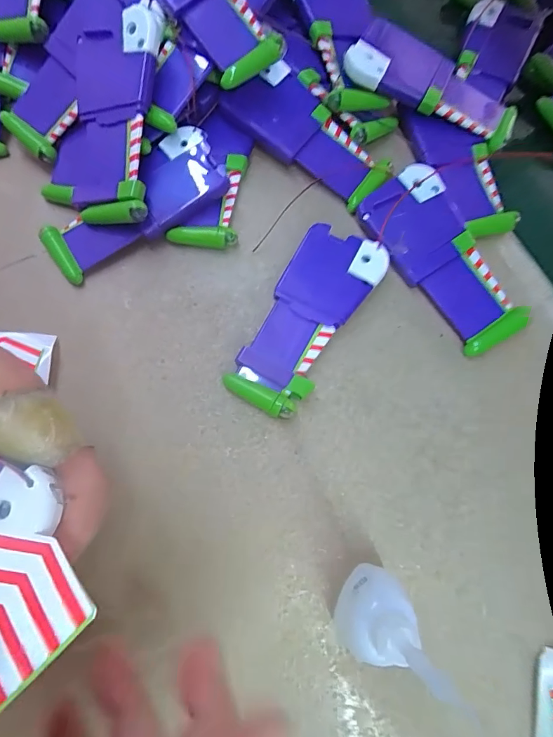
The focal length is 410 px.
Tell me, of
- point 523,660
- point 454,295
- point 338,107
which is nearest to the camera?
point 523,660

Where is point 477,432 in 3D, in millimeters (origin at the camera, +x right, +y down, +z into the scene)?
(112, 36, 230)

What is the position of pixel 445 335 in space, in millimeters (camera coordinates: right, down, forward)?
(102, -20, 247)

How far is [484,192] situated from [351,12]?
15.6cm

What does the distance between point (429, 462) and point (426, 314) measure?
0.088 metres

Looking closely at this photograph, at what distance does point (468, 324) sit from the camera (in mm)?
242

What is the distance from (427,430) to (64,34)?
322 mm

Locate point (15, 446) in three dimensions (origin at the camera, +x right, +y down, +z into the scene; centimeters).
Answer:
(-7.8, 2.3, 12.4)

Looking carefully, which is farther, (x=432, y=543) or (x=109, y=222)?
(x=109, y=222)

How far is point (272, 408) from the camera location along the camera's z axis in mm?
226

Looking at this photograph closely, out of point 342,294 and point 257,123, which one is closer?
point 342,294

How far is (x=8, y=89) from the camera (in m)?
0.272

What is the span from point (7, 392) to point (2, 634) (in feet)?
0.220

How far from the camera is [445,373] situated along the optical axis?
0.241 meters

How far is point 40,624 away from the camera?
0.376 feet

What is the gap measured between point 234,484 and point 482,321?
0.170 meters

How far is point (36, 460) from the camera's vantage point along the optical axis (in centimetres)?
12.5

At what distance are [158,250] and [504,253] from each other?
222mm

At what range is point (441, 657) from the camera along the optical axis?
7.62 inches

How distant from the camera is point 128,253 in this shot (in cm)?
26.4

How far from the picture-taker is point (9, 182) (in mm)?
280

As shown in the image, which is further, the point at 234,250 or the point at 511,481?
the point at 234,250

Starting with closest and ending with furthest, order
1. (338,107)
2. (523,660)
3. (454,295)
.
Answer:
(523,660)
(454,295)
(338,107)
